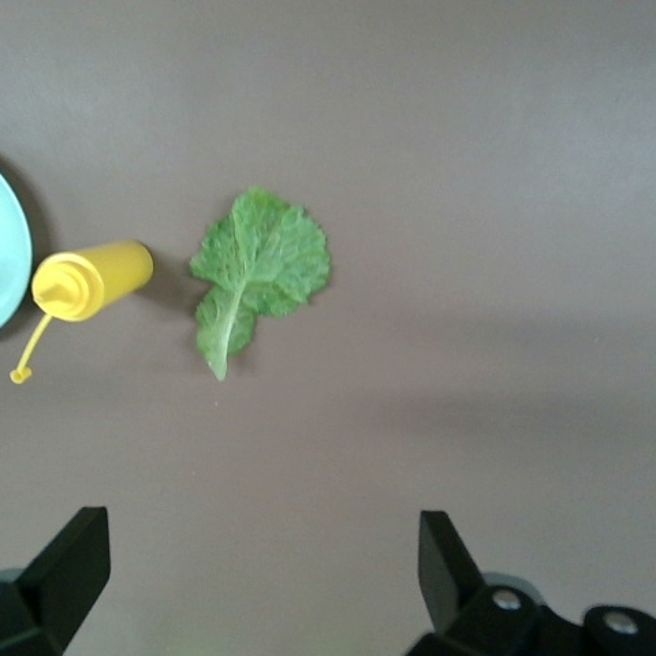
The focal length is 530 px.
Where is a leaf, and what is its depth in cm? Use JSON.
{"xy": [265, 258], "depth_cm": 47.9}
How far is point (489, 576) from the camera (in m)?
0.54
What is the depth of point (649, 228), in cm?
48.6
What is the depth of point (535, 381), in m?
0.53
